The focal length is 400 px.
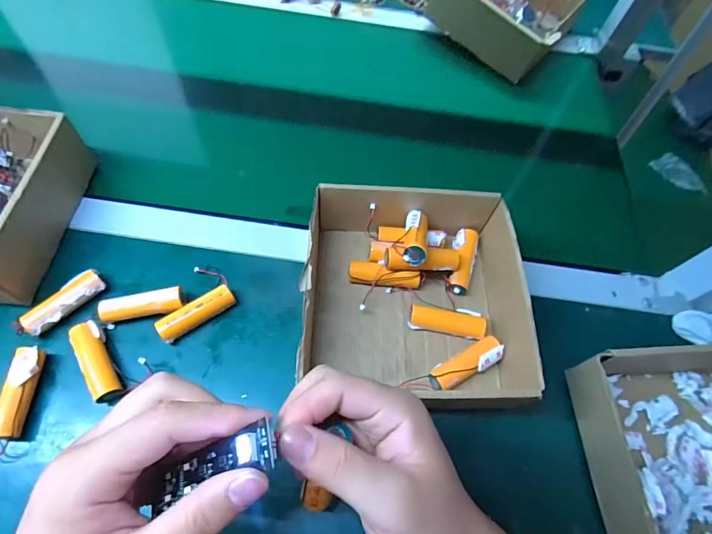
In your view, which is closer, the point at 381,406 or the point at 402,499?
the point at 402,499

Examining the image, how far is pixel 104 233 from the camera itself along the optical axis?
1.404 ft

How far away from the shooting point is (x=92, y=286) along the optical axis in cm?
38.0

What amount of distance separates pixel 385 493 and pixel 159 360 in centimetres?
25.9

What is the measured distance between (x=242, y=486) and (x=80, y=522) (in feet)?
0.21

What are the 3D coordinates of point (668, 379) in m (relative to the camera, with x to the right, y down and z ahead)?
(0.298, 0.107, 0.384)

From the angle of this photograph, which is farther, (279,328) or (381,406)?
(279,328)

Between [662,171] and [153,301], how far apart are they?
2075 mm

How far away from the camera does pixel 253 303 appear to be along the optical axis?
400 millimetres

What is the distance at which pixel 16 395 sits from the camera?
32.7cm

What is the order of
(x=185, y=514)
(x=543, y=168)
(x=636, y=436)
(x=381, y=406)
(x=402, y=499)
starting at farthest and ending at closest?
(x=543, y=168)
(x=636, y=436)
(x=381, y=406)
(x=402, y=499)
(x=185, y=514)

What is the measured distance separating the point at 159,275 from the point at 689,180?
2.08 m

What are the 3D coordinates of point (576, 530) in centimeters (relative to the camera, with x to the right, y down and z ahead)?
(18.9, 22.6, 34.5)

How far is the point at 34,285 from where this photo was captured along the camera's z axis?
1.269 feet

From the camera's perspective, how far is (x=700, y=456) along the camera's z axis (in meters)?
0.35

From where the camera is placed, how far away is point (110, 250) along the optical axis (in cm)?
41.8

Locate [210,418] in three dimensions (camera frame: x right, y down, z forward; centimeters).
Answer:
(-6.9, 7.1, 18.9)

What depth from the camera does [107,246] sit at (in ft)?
1.39

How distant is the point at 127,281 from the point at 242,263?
0.363 ft

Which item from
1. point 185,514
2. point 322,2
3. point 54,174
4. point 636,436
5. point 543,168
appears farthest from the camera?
point 543,168

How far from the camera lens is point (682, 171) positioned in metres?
1.70

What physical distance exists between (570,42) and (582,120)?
14.9cm

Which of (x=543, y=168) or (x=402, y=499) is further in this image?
(x=543, y=168)
